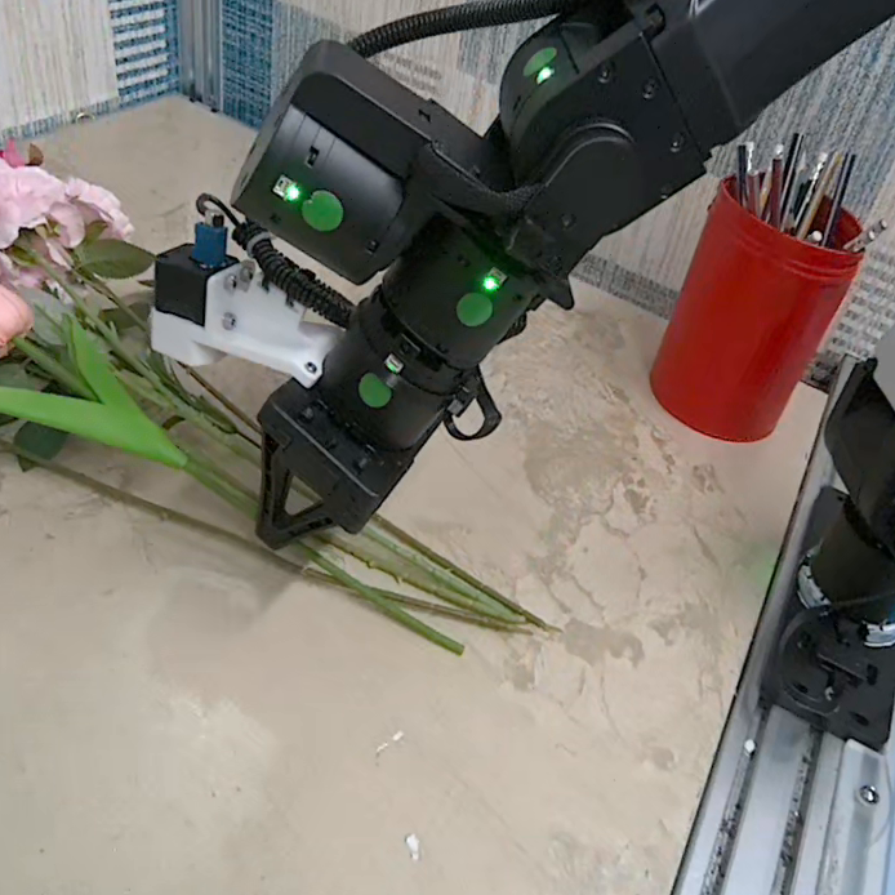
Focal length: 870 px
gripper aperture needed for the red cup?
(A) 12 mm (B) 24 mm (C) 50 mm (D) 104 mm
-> (D)
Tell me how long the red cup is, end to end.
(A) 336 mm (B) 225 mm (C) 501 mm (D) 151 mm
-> (D)
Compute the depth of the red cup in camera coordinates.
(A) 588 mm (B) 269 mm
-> (A)
